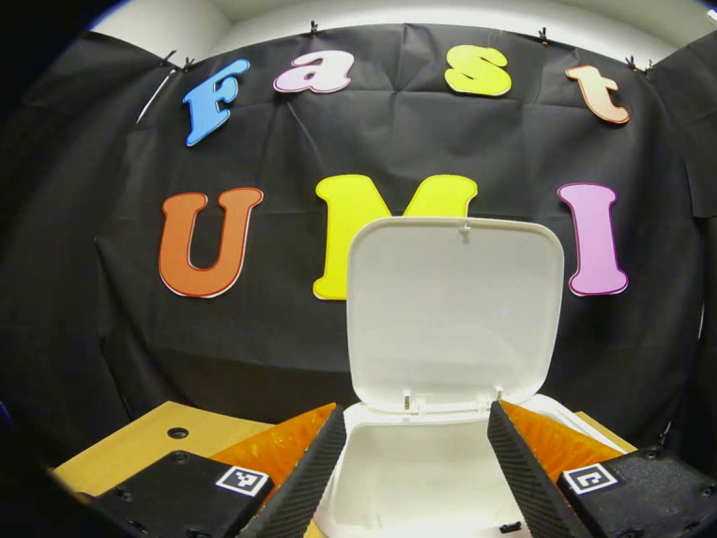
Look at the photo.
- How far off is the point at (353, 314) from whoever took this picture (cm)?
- About 26.2 cm.
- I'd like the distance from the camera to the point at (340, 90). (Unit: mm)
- 704 mm, roughly.
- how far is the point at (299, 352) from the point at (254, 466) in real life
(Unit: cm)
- The distance is about 55.3 cm.
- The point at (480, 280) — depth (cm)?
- 24.8 cm, roughly.
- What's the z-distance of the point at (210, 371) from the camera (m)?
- 0.634 m from the camera.
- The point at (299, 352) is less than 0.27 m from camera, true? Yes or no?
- no
